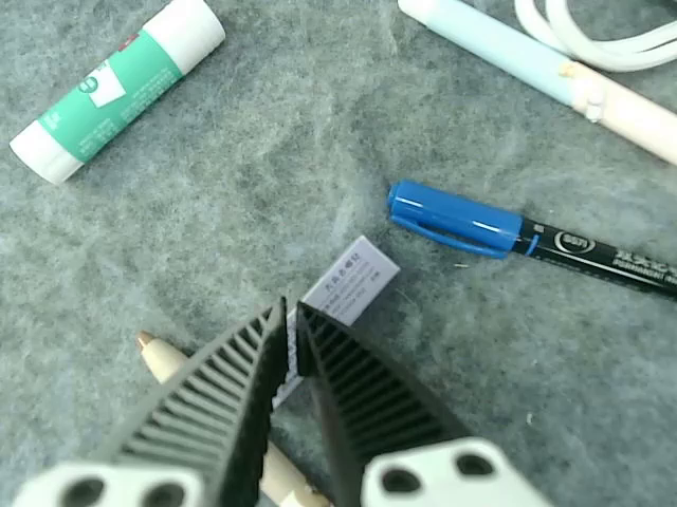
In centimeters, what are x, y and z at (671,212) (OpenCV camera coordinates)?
(10.7, -1.4, 15.3)

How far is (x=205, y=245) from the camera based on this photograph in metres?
0.177

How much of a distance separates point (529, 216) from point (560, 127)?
34mm

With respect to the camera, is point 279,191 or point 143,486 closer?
point 143,486

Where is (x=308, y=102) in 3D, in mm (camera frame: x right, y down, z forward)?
(-11, -59, 184)

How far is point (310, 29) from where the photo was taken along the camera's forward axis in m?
0.192

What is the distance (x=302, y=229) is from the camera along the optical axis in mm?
173

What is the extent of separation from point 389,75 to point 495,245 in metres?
0.078

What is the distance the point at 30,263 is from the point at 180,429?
0.139 metres

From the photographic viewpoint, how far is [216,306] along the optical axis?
0.562ft

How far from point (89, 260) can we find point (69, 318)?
2.3 centimetres

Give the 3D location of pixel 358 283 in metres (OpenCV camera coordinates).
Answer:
(0.007, 0.009, 0.153)

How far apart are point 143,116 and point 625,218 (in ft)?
0.596

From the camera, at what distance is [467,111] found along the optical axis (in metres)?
0.173

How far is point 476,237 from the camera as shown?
0.503 ft

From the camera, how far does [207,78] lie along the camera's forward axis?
194 millimetres

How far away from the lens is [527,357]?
15.1 cm

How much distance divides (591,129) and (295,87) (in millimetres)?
108

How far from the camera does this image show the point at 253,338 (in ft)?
0.375

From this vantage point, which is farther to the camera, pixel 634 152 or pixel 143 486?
pixel 634 152

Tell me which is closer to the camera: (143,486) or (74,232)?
(143,486)
